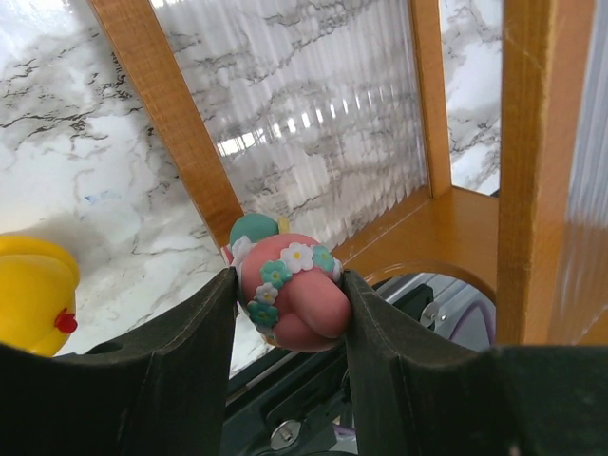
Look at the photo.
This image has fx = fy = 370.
1. Which of the point at (388, 117) and the point at (310, 397) is at the greater distance from the camera?
the point at (310, 397)
2. What is the Euclidean distance between the point at (403, 144) and the point at (276, 231)?
about 0.162 m
3. which is deeper the point at (311, 387) or the point at (18, 47)
the point at (311, 387)
